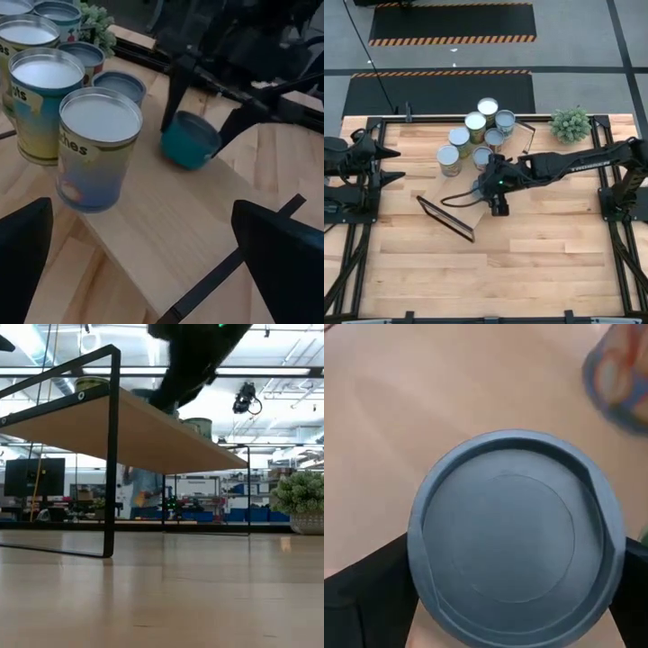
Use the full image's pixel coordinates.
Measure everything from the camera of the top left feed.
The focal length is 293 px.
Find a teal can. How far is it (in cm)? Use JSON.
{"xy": [190, 142], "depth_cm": 32.6}
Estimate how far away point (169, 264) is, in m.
0.27
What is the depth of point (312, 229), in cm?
8.0
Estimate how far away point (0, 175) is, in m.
0.47
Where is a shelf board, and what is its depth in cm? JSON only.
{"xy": [166, 224], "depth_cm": 29.6}
